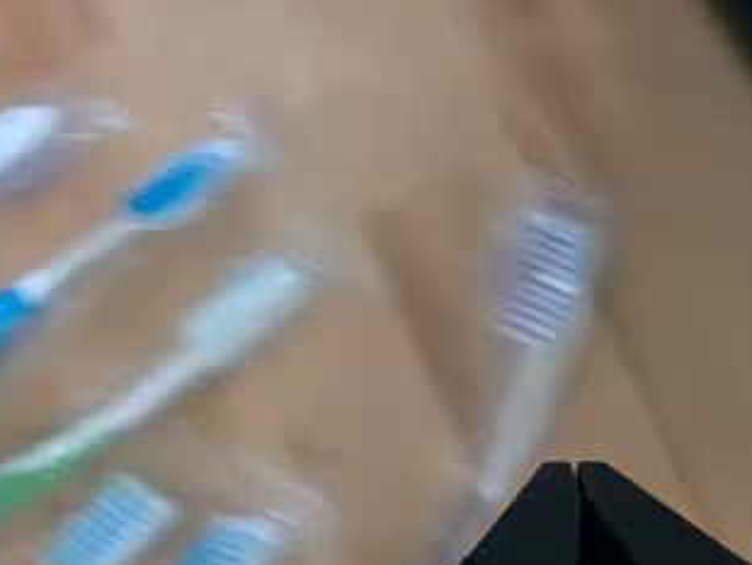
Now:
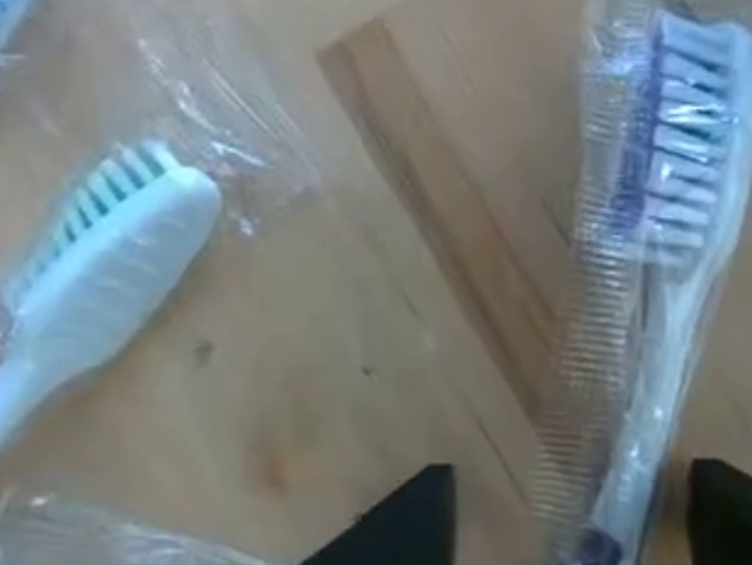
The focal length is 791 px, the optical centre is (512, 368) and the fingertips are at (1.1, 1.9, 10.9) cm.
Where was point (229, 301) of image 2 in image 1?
[302, 343]
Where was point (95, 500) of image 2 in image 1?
[211, 442]
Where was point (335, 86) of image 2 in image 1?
[368, 244]
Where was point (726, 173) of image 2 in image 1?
[572, 302]
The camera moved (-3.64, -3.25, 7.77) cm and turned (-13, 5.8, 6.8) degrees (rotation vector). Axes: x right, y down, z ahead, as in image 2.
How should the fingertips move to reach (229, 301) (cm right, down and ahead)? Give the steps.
Match in image 1: (302, 343)
Lens distortion: small
Without the rotation = (302, 343) rotated by (13, -5.8, -6.8) degrees = (193, 187)
Parallax in y = 187 - 301 = -114 px
Pixels from centre = 187 - 368 = -181 px
Depth = (focal length * move down - pixels from centre * move ahead) / parallax = (791 * (-3.25) - (-181) * 7.77) / (-114) = (-2570.75 - (-1406.37)) / (-114) = -1164.38 / (-114) = 10.2 cm
Right of the camera = (x - centre x) * depth / focal length = (229 - 512) * 10.2 / 791 = -3.6 cm
Down from the camera = (y - centre y) * depth / focal length = (301 - 368) * 10.2 / 791 = -0.9 cm
From the fingertips = (right, down, depth) - fingertips = (-3.6, -0.9, 10.2) - (1.1, 1.9, 10.9) = (-4.7, -2.8, -0.7) cm
If I closed now, would that point be between the fingertips? no
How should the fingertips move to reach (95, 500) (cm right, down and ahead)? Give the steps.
Match in image 1: (211, 442)
Lens distortion: small
Without the rotation = (211, 442) rotated by (13, -5.8, -6.8) degrees = (116, 303)
Parallax in y = 303 - 500 = -197 px
Pixels from centre = 303 - 368 = -65 px
Depth = (focal length * move down - pixels from centre * move ahead) / parallax = (791 * (-3.25) - (-65) * 7.77) / (-197) = (-2570.75 - (-505.05)) / (-197) = -2065.7 / (-197) = 10.5 cm
Right of the camera = (x - centre x) * depth / focal length = (95 - 512) * 10.5 / 791 = -5.5 cm
Down from the camera = (y - centre y) * depth / focal length = (500 - 368) * 10.5 / 791 = 1.8 cm
From the fingertips = (right, down, depth) - fingertips = (-5.5, 1.8, 10.5) - (1.1, 1.9, 10.9) = (-6.6, -0.1, -0.4) cm
If I closed now, would that point be between the fingertips? no
